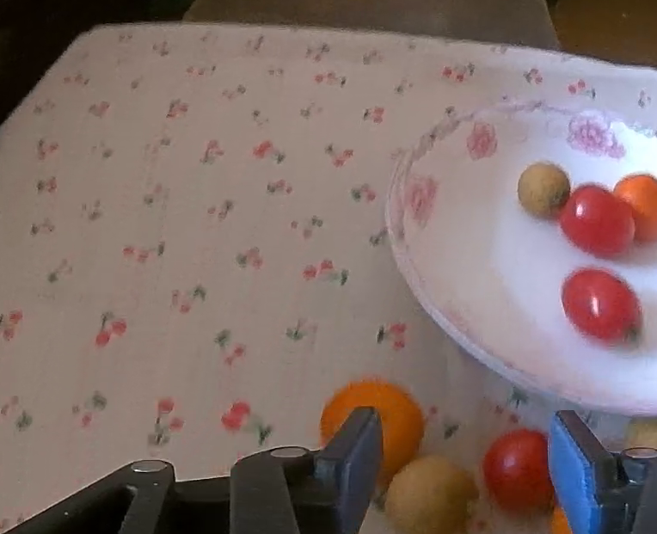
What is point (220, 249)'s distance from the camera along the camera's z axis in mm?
281

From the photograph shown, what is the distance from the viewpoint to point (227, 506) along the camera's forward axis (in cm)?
9.5

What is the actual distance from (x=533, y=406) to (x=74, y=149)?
0.26 m

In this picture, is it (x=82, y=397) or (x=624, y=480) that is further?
(x=82, y=397)

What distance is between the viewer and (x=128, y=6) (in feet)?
1.89

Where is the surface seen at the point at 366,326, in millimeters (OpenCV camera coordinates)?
(15, 24, 257)

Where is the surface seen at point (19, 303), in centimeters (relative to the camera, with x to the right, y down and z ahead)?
(-13.4, 1.4, 25.4)

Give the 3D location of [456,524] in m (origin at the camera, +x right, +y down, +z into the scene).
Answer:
(0.038, 0.081, 0.189)

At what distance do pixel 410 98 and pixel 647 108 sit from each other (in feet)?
0.52

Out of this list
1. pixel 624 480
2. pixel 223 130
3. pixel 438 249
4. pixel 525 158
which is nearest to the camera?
pixel 624 480

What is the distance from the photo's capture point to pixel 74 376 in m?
0.23

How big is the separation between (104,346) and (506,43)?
1.113 ft

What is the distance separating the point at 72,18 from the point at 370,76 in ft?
0.85

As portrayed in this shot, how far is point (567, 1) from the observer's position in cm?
102.9

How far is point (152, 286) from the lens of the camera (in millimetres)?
265

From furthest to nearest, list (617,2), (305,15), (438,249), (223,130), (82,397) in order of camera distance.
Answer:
(617,2)
(305,15)
(223,130)
(438,249)
(82,397)

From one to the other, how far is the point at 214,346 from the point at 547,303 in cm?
13.8

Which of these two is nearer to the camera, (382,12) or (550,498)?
(550,498)

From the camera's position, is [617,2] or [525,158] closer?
[525,158]

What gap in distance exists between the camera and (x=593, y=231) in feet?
0.86

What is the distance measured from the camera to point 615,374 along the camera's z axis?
0.765 ft

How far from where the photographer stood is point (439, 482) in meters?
0.19

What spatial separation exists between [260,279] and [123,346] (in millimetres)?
64
